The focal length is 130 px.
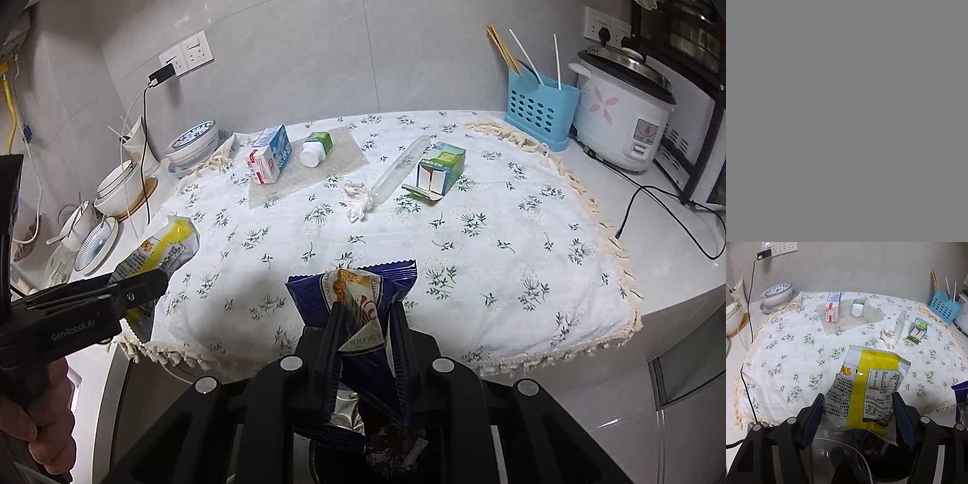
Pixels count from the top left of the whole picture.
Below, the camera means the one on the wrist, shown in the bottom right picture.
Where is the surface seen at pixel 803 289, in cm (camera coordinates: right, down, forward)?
(-22.4, -36.4, 53.3)

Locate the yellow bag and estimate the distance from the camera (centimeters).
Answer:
(869, 386), 12.2 centimeters

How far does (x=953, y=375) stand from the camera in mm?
315

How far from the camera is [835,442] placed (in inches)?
35.18

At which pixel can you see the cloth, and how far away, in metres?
(786, 361), 0.322 metres

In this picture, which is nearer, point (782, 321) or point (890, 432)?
point (890, 432)

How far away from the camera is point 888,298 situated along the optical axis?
1.824ft

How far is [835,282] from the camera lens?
1.702 feet

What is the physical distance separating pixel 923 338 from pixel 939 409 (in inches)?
10.12

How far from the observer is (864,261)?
43.0cm

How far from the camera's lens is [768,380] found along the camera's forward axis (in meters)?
0.285

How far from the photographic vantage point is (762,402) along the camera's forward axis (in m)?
0.253

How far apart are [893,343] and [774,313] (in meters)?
0.446

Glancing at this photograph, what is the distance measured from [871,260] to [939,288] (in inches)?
14.87

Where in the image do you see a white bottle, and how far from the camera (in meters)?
(858, 307), 0.412 meters

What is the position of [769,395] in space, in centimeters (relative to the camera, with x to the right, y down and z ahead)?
(-18.9, 7.6, 26.4)

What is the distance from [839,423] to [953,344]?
56.3cm

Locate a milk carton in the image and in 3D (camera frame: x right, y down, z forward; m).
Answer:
[833, 310], at (-0.044, -0.163, 0.373)

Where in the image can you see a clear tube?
(900, 323)

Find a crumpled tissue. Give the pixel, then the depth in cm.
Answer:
[889, 335], 36.0 cm

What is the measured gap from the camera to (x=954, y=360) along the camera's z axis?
1.159 feet

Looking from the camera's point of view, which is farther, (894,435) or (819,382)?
(819,382)

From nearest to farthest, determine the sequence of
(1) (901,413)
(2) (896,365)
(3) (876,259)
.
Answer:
1. (1) (901,413)
2. (2) (896,365)
3. (3) (876,259)
